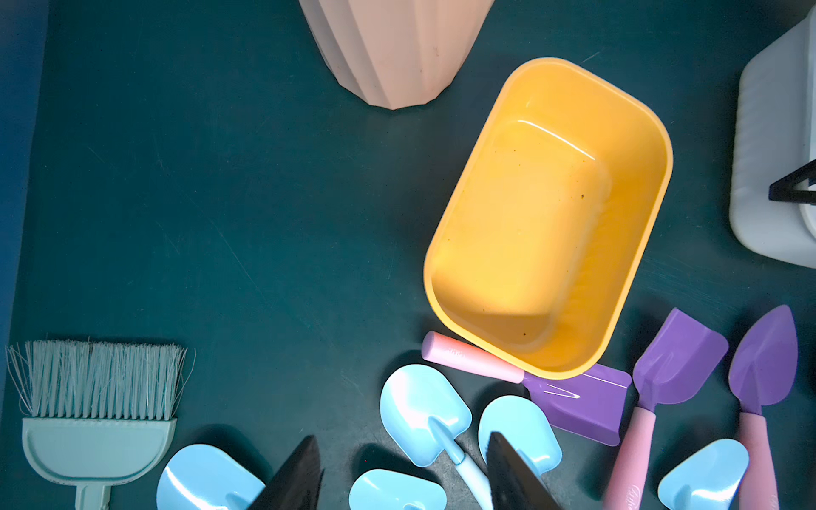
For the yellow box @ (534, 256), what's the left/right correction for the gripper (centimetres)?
13.5 cm to the right

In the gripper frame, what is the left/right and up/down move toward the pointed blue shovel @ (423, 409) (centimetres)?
1.8 cm to the right / 14.3 cm down

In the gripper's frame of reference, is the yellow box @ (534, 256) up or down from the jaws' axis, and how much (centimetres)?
3.5 cm down

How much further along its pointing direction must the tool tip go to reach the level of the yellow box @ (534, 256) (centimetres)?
20.6 cm

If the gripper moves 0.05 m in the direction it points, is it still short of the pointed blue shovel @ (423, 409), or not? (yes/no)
yes

